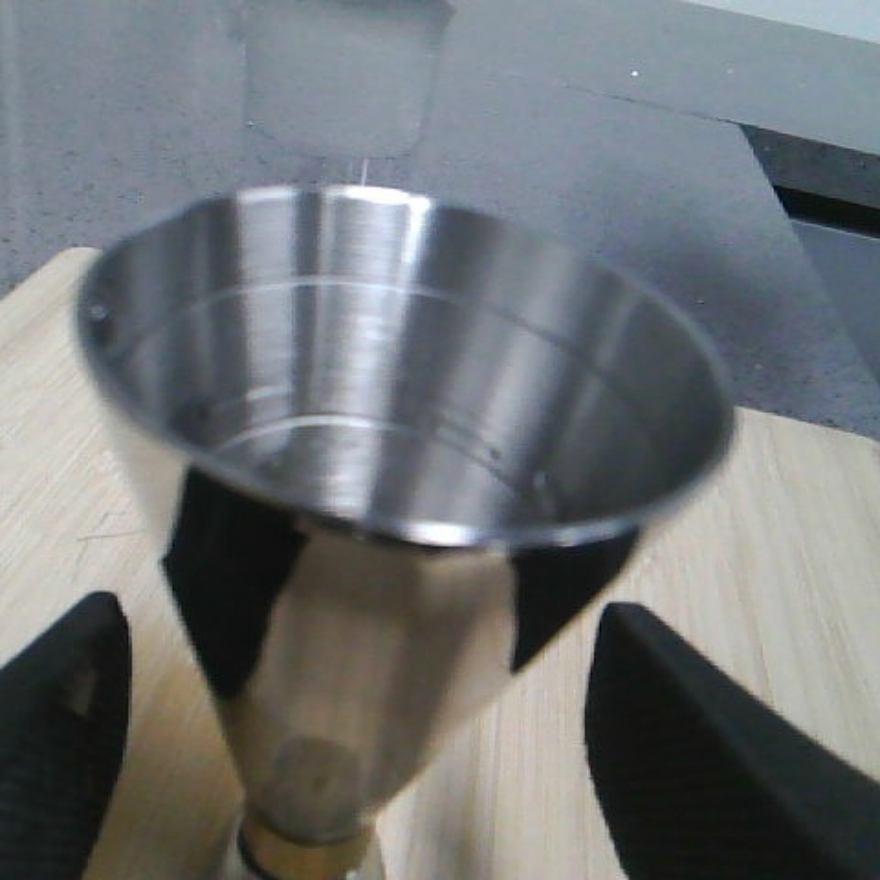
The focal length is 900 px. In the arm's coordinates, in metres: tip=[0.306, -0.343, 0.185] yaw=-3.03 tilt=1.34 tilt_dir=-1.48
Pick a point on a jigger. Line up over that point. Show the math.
Jigger: at (406, 422)
Where the gripper would land: (364, 660)
Gap right in the image ≈ -0.002 m
Gap up in the image ≈ -0.006 m (measured parallel to the ground, though from here the point appears above the landing spot)
Image right, in the arm's axes = (cos(yaw), sin(yaw)) = (cos(-3.03), sin(-3.03)) = (-0.994, -0.111)
Image up, in the arm's axes = (-sin(yaw), cos(yaw)) = (0.111, -0.994)
Move = gap right × image right + gap up × image up = -0.002 × (-0.994, -0.111) + (-0.006) × (0.111, -0.994) = (0.001, 0.006) m
Target = tip + move = (0.306, -0.343) + (0.001, 0.006) = (0.307, -0.337) m
Distance to move = √(0.001² + 0.006²) = 0.006 m
Lined up before moving (within 0.02 m)? 0.006 < 0.02, so yes
